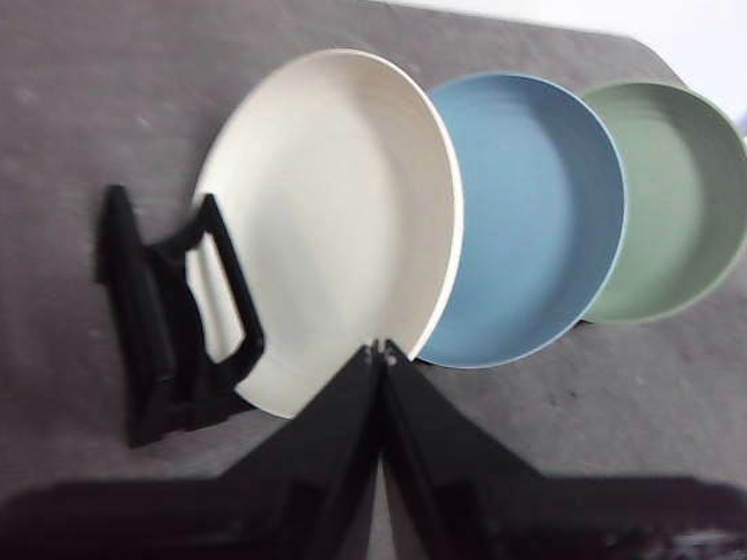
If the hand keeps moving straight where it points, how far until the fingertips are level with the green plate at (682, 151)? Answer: 37.3 centimetres
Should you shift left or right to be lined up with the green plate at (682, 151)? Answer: right
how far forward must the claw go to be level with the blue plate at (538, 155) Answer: 29.4 centimetres
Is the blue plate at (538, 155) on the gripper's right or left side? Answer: right
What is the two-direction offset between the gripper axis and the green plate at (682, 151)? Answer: right: 24.4 centimetres and down: 3.7 centimetres
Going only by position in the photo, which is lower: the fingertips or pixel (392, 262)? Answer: the fingertips
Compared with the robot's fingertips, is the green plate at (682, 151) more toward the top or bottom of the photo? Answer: top
